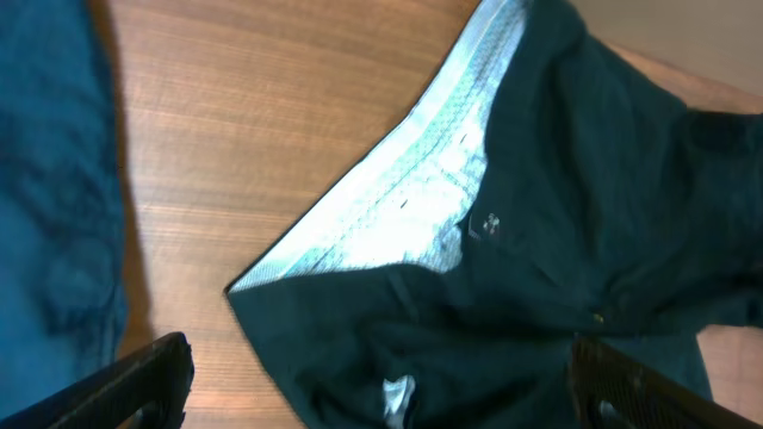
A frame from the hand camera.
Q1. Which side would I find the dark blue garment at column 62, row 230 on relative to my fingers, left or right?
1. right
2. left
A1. 2

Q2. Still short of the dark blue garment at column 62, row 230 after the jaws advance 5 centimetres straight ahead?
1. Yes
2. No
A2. 1

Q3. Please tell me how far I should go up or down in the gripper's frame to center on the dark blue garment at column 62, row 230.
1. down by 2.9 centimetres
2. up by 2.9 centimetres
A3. 1

